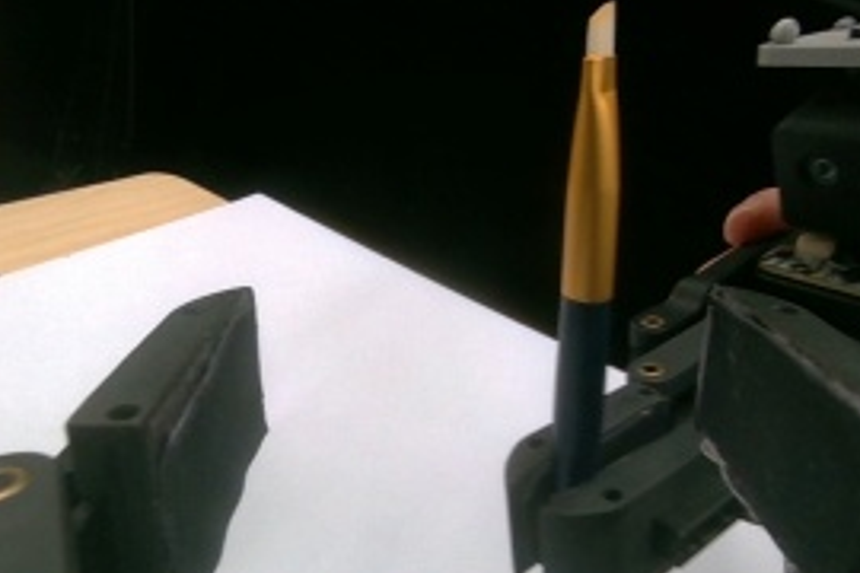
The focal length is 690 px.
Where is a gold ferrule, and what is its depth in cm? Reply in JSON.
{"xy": [594, 157], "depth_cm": 9.7}
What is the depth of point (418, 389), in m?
0.420
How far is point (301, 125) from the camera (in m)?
1.340
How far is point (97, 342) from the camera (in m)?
0.366
